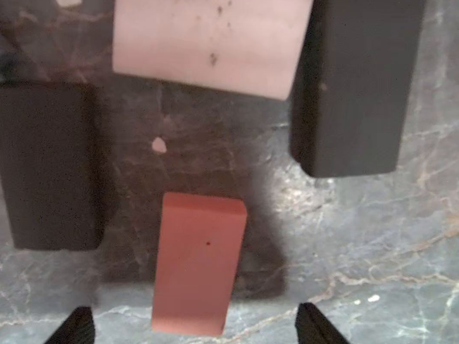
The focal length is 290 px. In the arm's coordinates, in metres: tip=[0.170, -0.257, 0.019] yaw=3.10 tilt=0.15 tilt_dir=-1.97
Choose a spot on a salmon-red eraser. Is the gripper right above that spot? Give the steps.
Salmon-red eraser: at (198, 263)
Where the gripper would land: (194, 319)
Error right in the picture ≈ 0.002 m
Error up in the picture ≈ 0.020 m
Picture right, in the arm's axes = (cos(yaw), sin(yaw)) = (cos(3.10), sin(3.10)) = (-0.999, 0.042)
Picture up, in the arm's axes = (-sin(yaw), cos(yaw)) = (-0.042, -0.999)
Move = error right × picture right + error up × picture up = 0.002 × (-0.999, 0.042) + 0.020 × (-0.042, -0.999) = (-0.003, -0.020) m
Goal = tip + move = (0.170, -0.257) + (-0.003, -0.020) = (0.167, -0.277) m
Distance to move = √((-0.003)² + (-0.020)²) = 0.02022 m
Lined up (within 0.02 m)? 0.02022 ≥ 0.02, so no
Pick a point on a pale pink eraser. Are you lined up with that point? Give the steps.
Pale pink eraser: at (209, 24)
Where the gripper would land: (194, 319)
Error right in the picture ≈ 0.005 m
Error up in the picture ≈ 0.083 m
Picture right, in the arm's axes = (cos(yaw), sin(yaw)) = (cos(3.10), sin(3.10)) = (-0.999, 0.042)
Picture up, in the arm's axes = (-sin(yaw), cos(yaw)) = (-0.042, -0.999)
Move = error right × picture right + error up × picture up = 0.005 × (-0.999, 0.042) + 0.083 × (-0.042, -0.999) = (-0.008, -0.083) m
Goal = tip + move = (0.170, -0.257) + (-0.008, -0.083) = (0.162, -0.340) m
Distance to move = √((-0.008)² + (-0.083)²) = 0.083 m
Lined up (within 0.02 m)? 0.083 ≥ 0.02, so no
